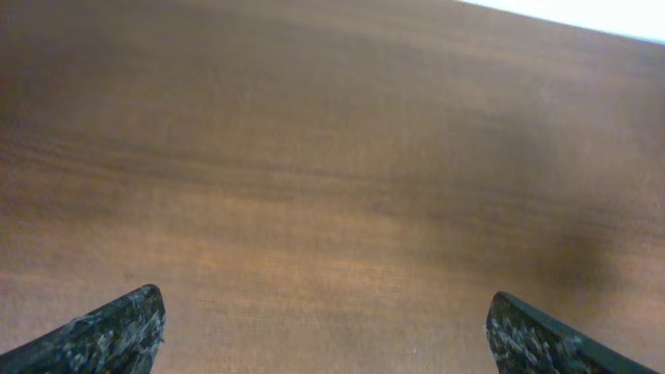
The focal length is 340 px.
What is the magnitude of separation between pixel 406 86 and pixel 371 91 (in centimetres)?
5.3

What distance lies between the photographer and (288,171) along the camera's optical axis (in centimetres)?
35.5

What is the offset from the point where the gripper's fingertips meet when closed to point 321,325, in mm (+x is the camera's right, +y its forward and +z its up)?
(-9, 195, -85)

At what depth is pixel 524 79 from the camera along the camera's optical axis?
498mm

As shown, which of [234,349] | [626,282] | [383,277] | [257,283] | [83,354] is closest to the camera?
[83,354]

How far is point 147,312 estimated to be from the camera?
0.09m

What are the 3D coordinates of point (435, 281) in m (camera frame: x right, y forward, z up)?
(0.100, 0.327, -0.090)

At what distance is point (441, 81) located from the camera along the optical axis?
463 mm

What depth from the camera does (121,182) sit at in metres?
0.32

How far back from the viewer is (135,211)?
1.007 feet

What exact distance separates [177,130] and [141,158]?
4.6cm

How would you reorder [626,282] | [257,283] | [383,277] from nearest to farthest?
1. [257,283]
2. [383,277]
3. [626,282]

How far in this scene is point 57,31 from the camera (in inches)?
15.27

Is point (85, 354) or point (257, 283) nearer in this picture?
point (85, 354)

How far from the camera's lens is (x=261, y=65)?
1.373 ft

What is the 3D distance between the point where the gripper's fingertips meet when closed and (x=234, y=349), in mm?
214

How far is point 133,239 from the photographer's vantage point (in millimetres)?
295

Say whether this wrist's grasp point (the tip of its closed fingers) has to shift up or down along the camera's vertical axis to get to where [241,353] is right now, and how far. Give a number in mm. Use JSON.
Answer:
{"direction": "down", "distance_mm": 99}

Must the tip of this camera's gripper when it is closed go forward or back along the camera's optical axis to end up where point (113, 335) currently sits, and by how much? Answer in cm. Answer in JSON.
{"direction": "back", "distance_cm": 2.3}

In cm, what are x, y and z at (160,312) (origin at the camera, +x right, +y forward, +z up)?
(-4.8, 9.4, -3.5)

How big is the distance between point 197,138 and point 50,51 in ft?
0.66

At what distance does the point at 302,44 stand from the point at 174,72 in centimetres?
16.7

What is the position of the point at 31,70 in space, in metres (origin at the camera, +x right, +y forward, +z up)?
(-0.322, 0.357, 0.126)

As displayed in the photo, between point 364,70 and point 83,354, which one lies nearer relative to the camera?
point 83,354

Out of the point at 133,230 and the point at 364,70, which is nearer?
the point at 133,230

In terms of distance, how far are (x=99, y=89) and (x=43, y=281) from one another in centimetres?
20.4

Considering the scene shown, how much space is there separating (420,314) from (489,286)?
82mm
